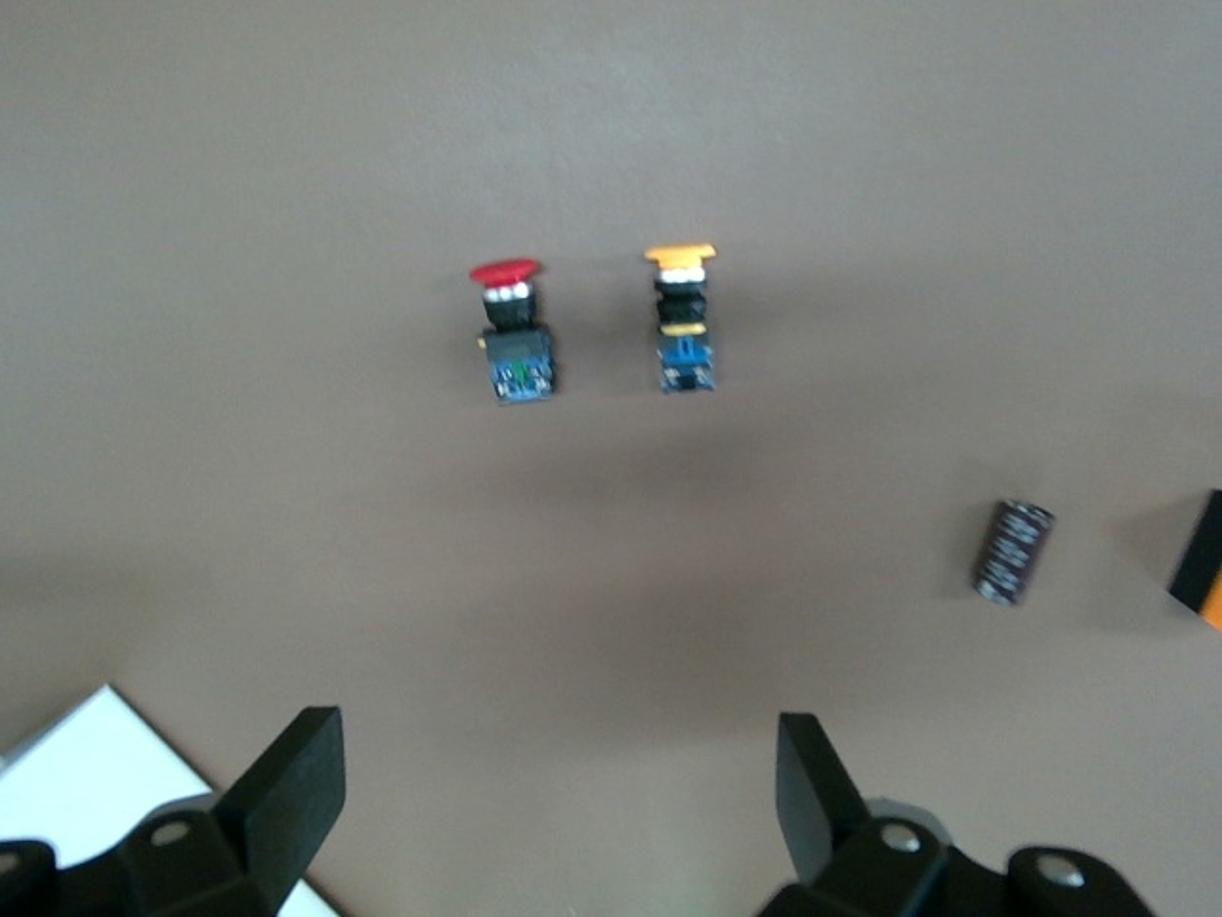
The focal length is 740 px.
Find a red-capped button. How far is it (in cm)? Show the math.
Position in the image: (510, 272)
Opposite edges: (470, 278), (536, 268)
Apparent size = sqrt((536 - 470)**2 + (278 - 268)**2) = 67 px
True size ~ 3.7 cm
Depth = focal length * true size / apparent size = 740 * 3.7 / 67 = 40.9 cm
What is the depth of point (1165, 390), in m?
0.446
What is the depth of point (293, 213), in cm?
42.5
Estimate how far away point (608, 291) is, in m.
0.436
